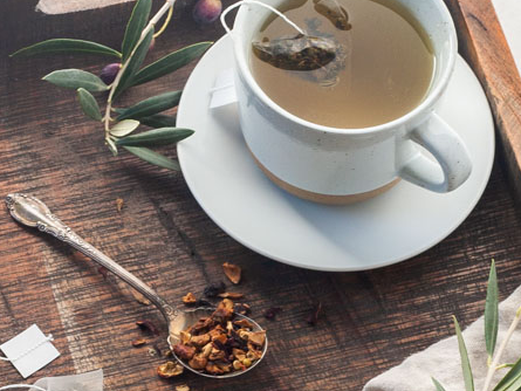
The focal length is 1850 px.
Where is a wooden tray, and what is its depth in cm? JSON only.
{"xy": [2, 282], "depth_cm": 83.4}
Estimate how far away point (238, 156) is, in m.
0.846
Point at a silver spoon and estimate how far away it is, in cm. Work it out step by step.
Position in the image: (169, 311)
Opposite edges: (6, 196), (253, 367)
Size in pixels = √((253 - 6)² + (367 - 196)²) = 300 px
Actual size ≈ 13.6 cm
Depth = focal length × actual size / size in pixels = 1850 × 13.6 / 300 = 83.9 cm
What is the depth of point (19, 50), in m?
0.872
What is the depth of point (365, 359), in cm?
82.4
